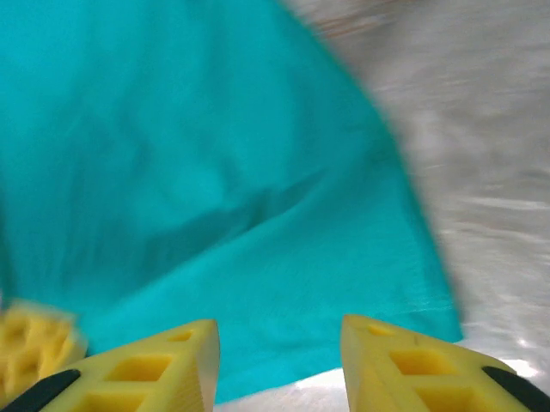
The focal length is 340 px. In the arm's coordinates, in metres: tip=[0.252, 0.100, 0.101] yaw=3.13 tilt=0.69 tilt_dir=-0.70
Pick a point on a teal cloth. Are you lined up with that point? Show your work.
Teal cloth: at (199, 167)
Spot straight below the gripper: (371, 273)
Error right in the picture ≈ -0.109 m
Error up in the picture ≈ 0.059 m
Picture right, in the arm's axes = (cos(yaw), sin(yaw)) = (cos(3.13), sin(3.13)) = (-1.000, 0.012)
Picture up, in the arm's axes = (-sin(yaw), cos(yaw)) = (-0.012, -1.000)
Move = error right × picture right + error up × picture up = -0.109 × (-1.000, 0.012) + 0.059 × (-0.012, -1.000) = (0.108, -0.060) m
Goal = tip + move = (0.252, 0.100) + (0.108, -0.060) = (0.360, 0.040) m
Distance to move = √(0.108² + (-0.060)²) = 0.124 m
Lined up (within 0.02 m)? 0.124 ≥ 0.02, so no
